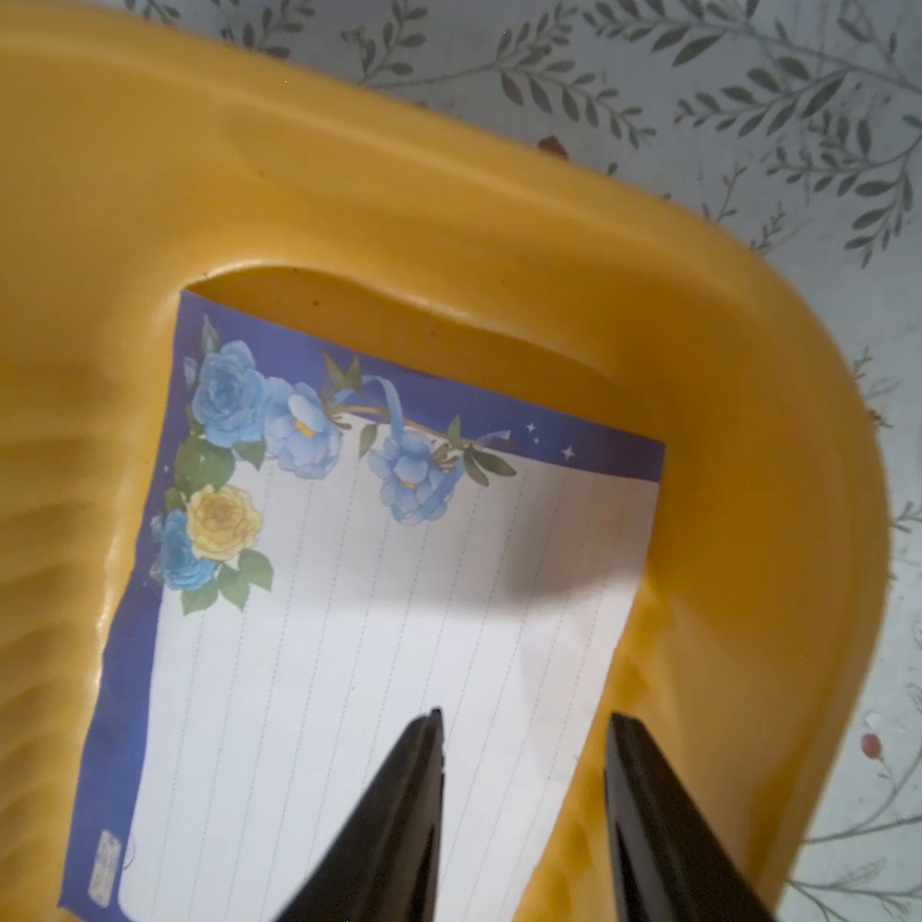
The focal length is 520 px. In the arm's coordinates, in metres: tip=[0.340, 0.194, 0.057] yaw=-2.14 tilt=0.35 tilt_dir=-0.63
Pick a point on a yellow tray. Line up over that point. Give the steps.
Yellow tray: pixel (64, 161)
Spot straight below the gripper: (532, 645)
Error right in the image ≈ -0.079 m
Error up in the image ≈ 0.096 m
Image right, in the arm's axes = (cos(yaw), sin(yaw)) = (cos(-2.14), sin(-2.14)) = (-0.539, -0.842)
Image up, in the arm's axes = (-sin(yaw), cos(yaw)) = (0.842, -0.539)
Move = error right · image right + error up · image up = -0.079 · (-0.539, -0.842) + 0.096 · (0.842, -0.539) = (0.123, 0.015) m
New position = tip + move = (0.340, 0.194) + (0.123, 0.015) = (0.463, 0.209) m
Length of the move = √(0.123² + 0.015²) = 0.124 m
Lined up before the move (within 0.02 m)? 0.124 ≥ 0.02, so no
